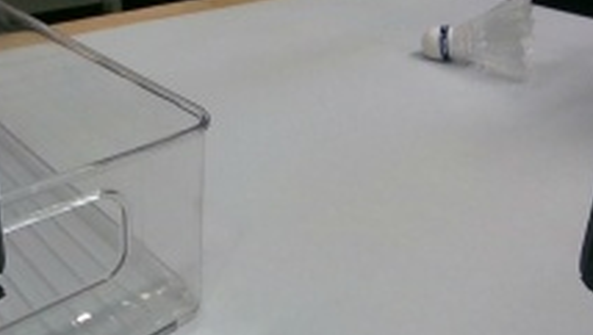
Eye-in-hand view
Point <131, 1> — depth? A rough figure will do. Looks like 191 centimeters.
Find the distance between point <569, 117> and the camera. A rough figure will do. The camera is 40 centimeters from point <569, 117>.
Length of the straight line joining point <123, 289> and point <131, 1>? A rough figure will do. About 189 centimeters, straight-line.
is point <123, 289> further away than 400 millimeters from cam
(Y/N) N
